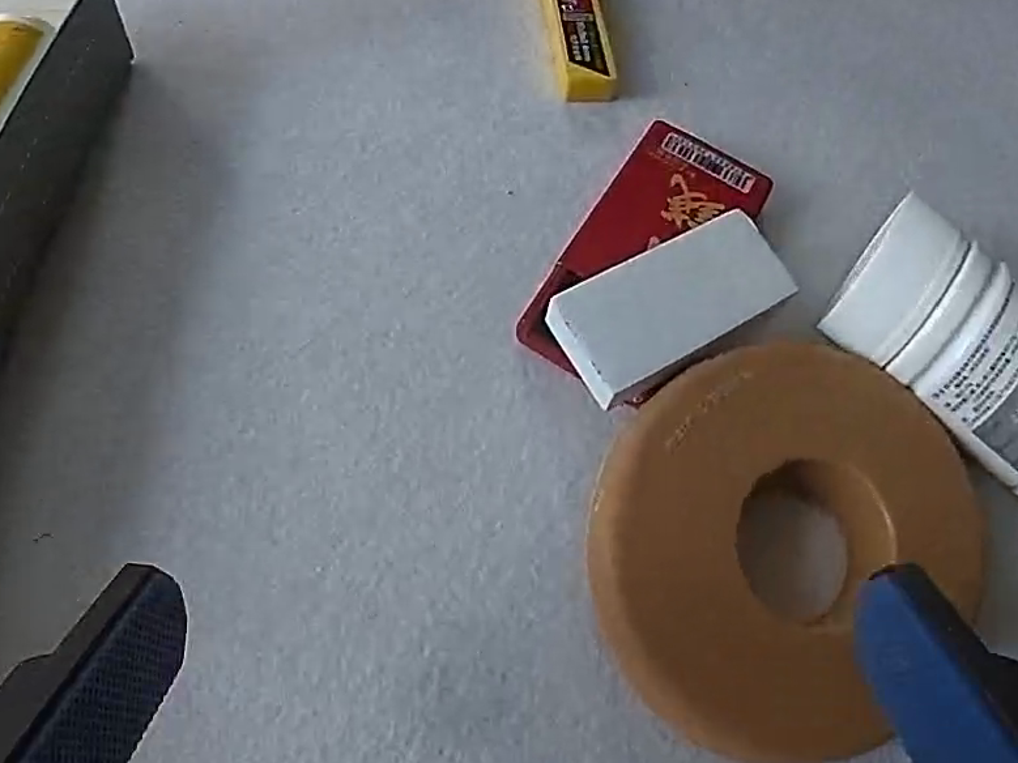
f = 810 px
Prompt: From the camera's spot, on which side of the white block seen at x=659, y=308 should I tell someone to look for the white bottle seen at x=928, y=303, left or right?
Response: right

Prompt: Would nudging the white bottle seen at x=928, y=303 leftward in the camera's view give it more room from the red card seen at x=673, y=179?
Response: no

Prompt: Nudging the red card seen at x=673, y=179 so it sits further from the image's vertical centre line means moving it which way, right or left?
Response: right

